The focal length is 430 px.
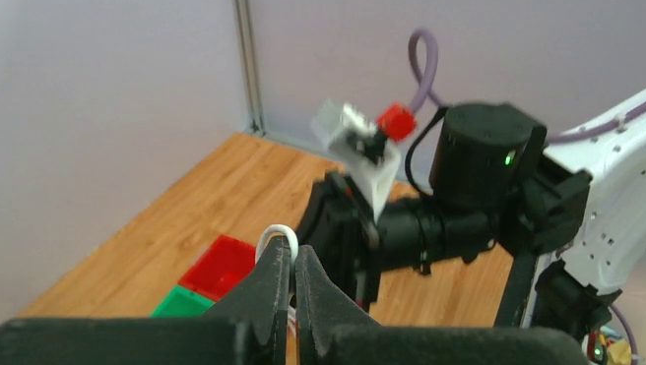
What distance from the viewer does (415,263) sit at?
12.93 inches

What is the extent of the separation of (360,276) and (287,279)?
0.695ft

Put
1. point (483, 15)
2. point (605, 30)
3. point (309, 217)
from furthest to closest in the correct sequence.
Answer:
point (483, 15)
point (605, 30)
point (309, 217)

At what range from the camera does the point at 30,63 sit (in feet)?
1.97

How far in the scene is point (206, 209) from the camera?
88.4cm

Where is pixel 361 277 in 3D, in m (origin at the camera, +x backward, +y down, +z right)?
(-0.309, 0.070, 0.028)

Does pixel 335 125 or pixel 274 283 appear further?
pixel 335 125

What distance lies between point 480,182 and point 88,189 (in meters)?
0.70

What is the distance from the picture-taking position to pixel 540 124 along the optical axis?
0.30m

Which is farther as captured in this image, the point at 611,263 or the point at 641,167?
the point at 611,263

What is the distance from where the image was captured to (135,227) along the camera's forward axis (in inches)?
33.17

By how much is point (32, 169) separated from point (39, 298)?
23.8 cm

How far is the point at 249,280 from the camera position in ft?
0.33

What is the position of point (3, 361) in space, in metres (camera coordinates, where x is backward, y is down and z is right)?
(-0.030, 0.014, -0.024)

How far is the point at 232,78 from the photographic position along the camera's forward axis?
1.03 meters

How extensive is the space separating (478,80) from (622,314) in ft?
1.50

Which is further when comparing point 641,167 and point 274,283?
point 641,167

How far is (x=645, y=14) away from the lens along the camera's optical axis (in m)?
0.65

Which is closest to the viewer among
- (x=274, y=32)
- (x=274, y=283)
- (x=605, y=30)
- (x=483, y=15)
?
(x=274, y=283)

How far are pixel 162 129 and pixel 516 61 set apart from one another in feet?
2.25

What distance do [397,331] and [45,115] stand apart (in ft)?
2.51

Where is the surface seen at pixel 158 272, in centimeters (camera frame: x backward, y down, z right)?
(-75.7, 16.5, -30.4)

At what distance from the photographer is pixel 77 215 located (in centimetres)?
74.4
